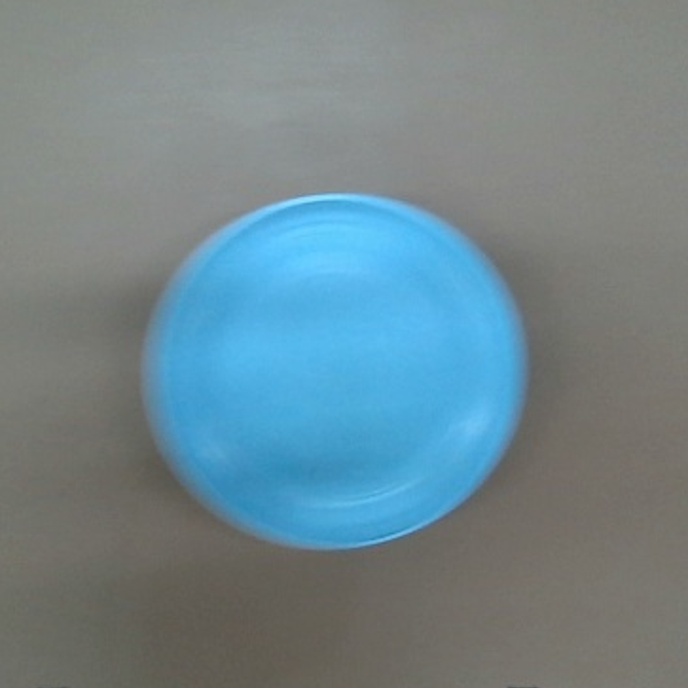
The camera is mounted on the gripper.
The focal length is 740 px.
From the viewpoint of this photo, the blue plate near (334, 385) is 16 in away.
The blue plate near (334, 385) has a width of 8 in.
